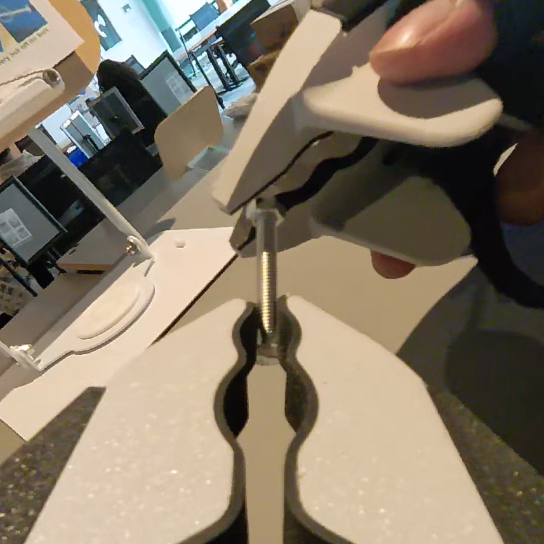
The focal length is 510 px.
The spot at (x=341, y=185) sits 17 centimetres from the camera.
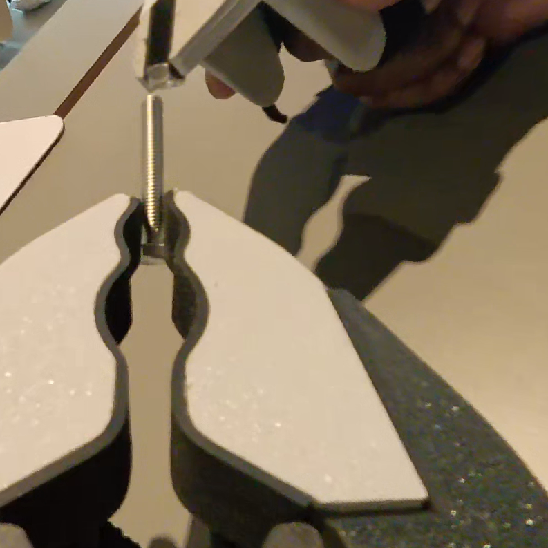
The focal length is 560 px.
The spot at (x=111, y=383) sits 8 centimetres from the camera.
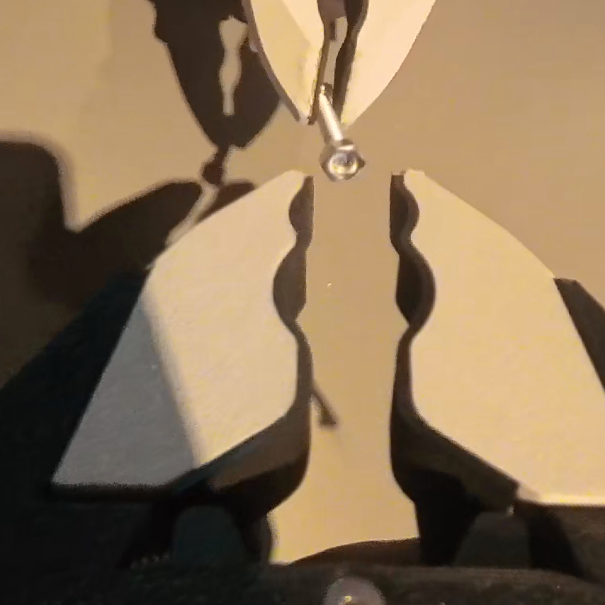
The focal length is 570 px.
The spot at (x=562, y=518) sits 6 centimetres from the camera.
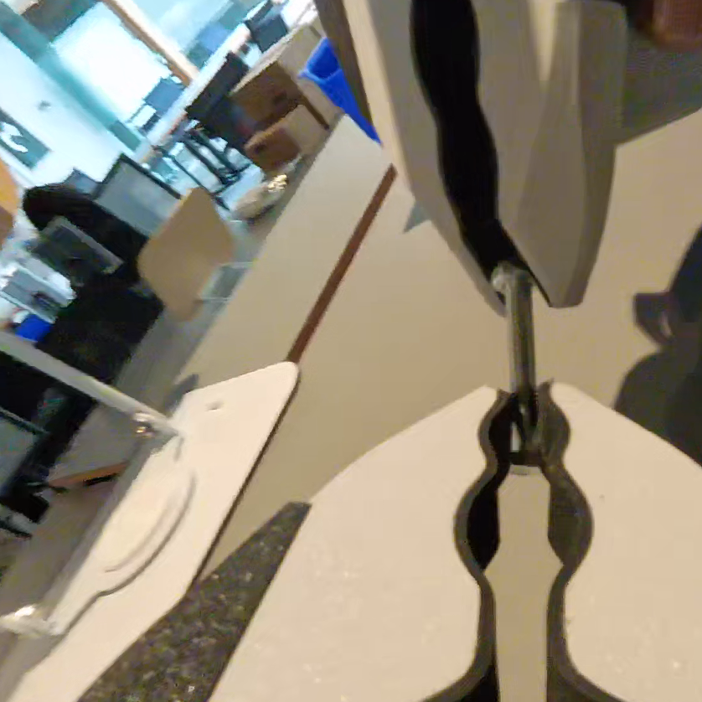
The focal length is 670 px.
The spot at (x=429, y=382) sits 32 centimetres from the camera.
